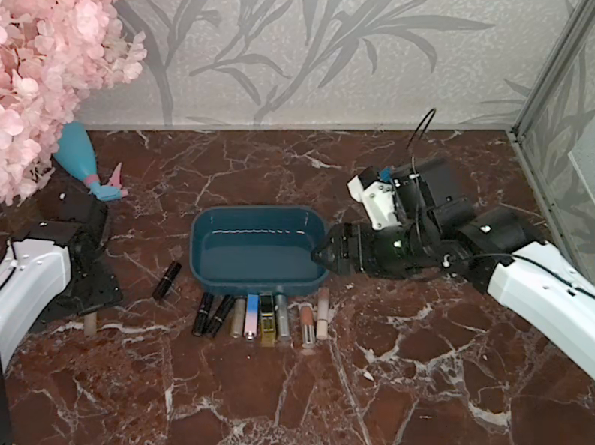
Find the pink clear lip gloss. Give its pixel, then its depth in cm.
(306, 311), 94.4 cm
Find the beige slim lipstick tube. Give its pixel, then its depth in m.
(238, 304), 0.949 m
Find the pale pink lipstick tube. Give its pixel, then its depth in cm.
(323, 295), 96.6 cm
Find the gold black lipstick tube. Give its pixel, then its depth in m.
(268, 300), 0.946 m
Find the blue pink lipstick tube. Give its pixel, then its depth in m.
(252, 304), 0.943 m
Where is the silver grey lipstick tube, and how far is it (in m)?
(281, 306), 0.945 m
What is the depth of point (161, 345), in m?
0.92
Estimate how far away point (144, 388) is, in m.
0.88
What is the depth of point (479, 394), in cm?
86.6
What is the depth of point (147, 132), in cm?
124.6
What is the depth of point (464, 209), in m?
0.61
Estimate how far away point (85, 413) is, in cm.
84.7
